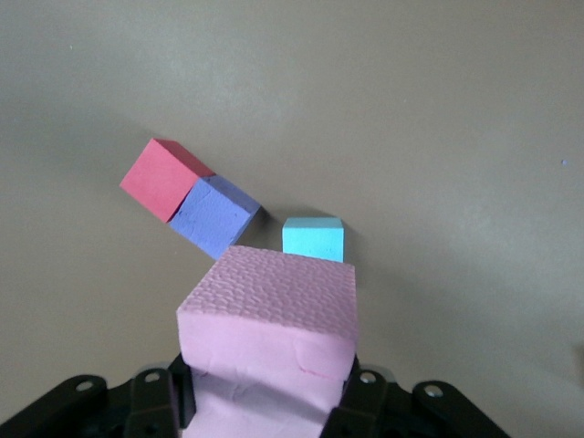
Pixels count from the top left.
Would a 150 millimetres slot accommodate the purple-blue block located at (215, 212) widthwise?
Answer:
Yes.
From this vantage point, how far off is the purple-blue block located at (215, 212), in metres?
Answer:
0.344 metres.
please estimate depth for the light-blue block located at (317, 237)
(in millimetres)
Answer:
342 millimetres.
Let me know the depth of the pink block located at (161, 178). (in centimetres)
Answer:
34.3 centimetres.
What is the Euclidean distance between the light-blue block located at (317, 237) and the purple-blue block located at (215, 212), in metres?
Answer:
0.101 metres.
